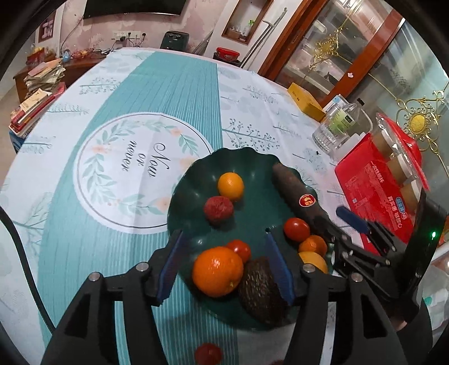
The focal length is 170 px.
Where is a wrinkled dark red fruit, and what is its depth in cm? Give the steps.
Pixel: (219, 208)
Edge pixels: (205, 215), (231, 201)
Size in pixels = √((231 - 205)² + (215 - 201)²) = 30 px
Real size ≈ 3.1 cm
Distance from the camera = focal length · real size / size in pixels = 170 · 3.1 / 30 = 17.6 cm
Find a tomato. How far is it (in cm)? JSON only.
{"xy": [297, 230], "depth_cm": 20.3}
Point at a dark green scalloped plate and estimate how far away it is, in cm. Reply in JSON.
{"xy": [261, 209], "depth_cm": 23.0}
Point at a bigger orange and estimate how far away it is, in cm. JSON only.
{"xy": [217, 273], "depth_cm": 12.3}
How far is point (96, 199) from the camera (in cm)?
15.9
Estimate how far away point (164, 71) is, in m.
0.352
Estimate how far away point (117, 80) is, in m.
0.275
